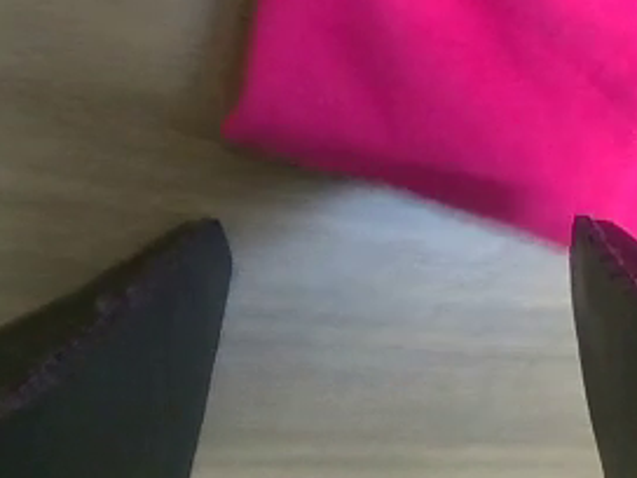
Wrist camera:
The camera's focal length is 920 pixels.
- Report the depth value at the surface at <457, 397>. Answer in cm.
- 18.8 centimetres.
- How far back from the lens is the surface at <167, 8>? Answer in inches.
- 5.4 inches.
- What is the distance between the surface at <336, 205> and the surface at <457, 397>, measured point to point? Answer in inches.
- 2.1 inches.
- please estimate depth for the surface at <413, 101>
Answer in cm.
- 15.2 centimetres.
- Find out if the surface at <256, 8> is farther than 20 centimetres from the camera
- No.
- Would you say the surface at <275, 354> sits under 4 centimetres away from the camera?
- No.
